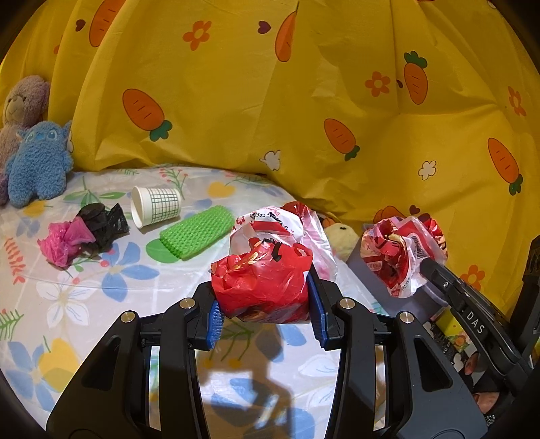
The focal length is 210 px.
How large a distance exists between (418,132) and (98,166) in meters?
0.890

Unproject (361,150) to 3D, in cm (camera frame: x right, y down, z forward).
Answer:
(31.5, -21.6, 61.5)

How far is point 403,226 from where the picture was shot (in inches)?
6.46

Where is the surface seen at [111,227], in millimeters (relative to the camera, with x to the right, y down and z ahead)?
(-230, 18, 240)

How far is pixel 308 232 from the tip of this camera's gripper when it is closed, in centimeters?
3.6

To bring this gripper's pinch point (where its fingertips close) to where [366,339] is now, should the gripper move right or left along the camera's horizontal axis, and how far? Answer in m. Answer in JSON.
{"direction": "right", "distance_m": 0.033}

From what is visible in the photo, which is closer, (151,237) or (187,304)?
(187,304)

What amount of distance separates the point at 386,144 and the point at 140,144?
0.746 m

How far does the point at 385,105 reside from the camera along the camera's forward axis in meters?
0.507

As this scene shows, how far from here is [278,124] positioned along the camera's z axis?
17.44 inches

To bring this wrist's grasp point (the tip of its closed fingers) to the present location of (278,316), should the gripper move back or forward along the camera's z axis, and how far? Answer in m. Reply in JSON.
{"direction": "back", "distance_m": 0.038}

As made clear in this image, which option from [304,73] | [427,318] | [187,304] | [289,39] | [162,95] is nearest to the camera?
[187,304]

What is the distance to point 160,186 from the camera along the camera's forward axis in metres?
0.406

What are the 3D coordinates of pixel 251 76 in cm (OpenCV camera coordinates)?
(-3.1, -28.4, 35.3)

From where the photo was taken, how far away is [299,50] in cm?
38.5

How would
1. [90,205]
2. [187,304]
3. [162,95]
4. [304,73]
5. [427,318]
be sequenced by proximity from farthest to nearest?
1. [304,73]
2. [162,95]
3. [427,318]
4. [90,205]
5. [187,304]

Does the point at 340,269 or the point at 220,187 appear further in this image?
the point at 220,187

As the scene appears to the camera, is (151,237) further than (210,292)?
Yes

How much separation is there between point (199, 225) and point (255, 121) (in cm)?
25.5

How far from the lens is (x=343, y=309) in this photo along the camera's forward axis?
0.230ft

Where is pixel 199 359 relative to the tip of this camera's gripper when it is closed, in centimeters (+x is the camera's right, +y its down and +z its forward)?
(-6.9, 11.2, 3.4)

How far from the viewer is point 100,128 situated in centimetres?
30.2

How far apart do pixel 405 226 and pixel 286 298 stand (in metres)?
0.147

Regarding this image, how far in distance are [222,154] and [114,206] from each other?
0.960 feet

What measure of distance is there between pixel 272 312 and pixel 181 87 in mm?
496

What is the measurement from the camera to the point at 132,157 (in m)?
0.412

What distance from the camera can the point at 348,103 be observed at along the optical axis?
51.5cm
